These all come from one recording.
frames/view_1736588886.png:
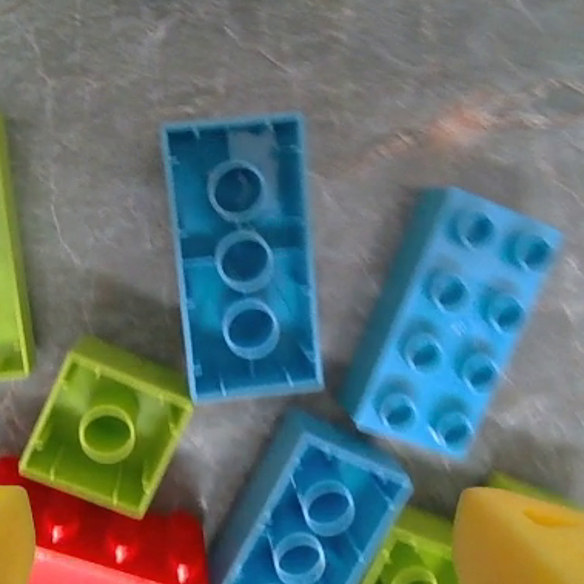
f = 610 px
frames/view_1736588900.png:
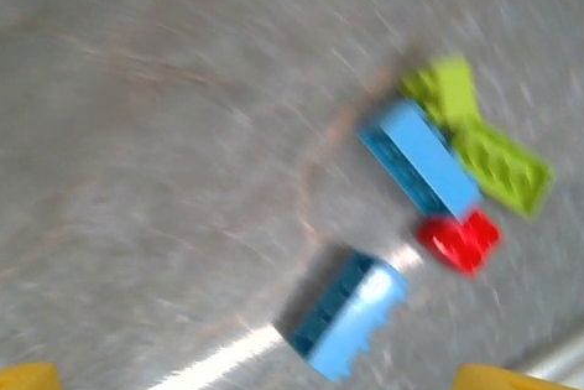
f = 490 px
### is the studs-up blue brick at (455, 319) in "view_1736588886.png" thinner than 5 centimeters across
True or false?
True.

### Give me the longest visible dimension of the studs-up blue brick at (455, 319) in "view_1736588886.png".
6.4 centimeters.

